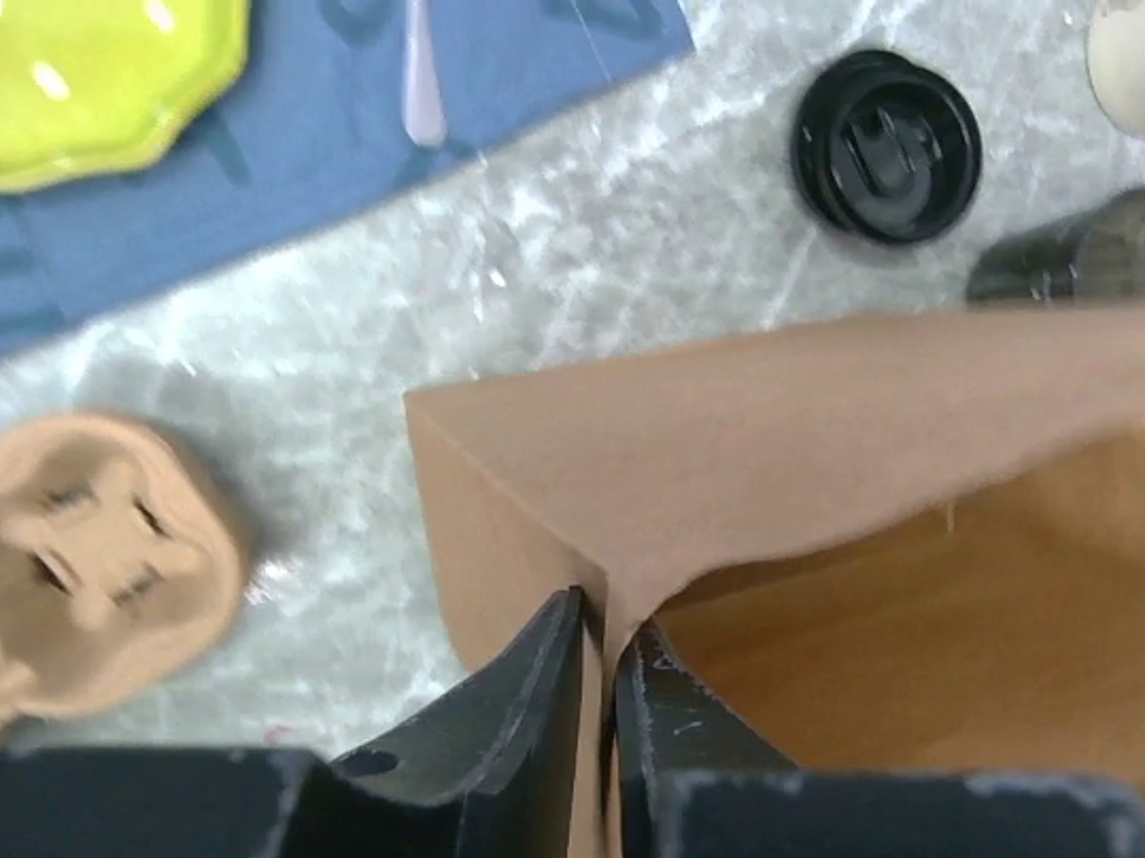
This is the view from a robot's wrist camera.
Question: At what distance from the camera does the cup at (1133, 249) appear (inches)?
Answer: Somewhere near 16.2 inches.

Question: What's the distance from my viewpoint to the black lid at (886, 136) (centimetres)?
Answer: Approximately 42.5 centimetres.

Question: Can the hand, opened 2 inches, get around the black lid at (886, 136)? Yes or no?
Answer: No.

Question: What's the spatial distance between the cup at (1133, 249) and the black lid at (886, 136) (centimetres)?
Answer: Somewhere around 13.5 centimetres.

